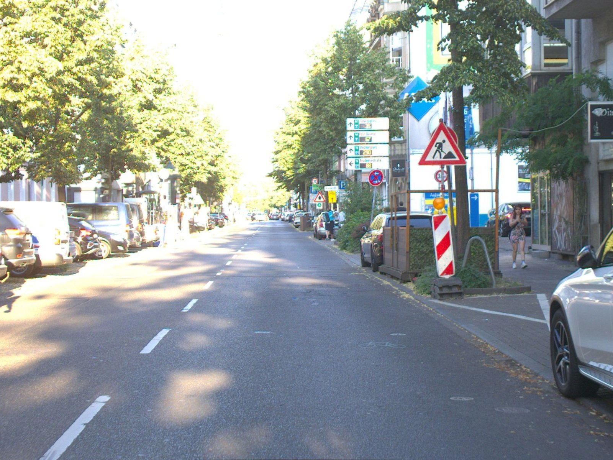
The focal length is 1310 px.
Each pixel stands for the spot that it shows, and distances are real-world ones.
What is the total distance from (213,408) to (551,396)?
299 centimetres

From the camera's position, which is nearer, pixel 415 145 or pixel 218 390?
pixel 218 390

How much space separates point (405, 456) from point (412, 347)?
6430 mm

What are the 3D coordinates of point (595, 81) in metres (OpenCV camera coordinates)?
(6.30, -3.21, 28.72)

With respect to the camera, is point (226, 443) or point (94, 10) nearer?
point (226, 443)

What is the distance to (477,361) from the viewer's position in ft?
44.2

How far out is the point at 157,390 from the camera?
10.9 m

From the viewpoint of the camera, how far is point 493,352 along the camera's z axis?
47.2 feet

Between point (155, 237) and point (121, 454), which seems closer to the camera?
point (121, 454)

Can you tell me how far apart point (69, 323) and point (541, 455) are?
10.9 metres

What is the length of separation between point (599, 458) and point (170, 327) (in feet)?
30.9

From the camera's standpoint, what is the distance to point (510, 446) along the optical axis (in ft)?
28.4

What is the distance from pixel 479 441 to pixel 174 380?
364cm

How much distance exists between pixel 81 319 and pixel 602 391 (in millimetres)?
10017

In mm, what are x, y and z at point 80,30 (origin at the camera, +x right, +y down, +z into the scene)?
(-5960, -5213, 34536)

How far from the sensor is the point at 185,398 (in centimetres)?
1053

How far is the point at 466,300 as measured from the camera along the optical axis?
2170 cm

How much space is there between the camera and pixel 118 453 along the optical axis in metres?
8.18

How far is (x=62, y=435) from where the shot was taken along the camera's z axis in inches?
348

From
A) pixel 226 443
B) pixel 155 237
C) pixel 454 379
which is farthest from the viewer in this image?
pixel 155 237

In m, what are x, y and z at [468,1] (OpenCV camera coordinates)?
(2.79, -3.91, 22.65)

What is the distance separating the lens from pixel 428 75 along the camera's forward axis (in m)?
69.0

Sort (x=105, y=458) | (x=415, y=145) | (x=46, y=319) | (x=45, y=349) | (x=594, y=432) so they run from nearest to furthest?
(x=105, y=458) < (x=594, y=432) < (x=45, y=349) < (x=46, y=319) < (x=415, y=145)
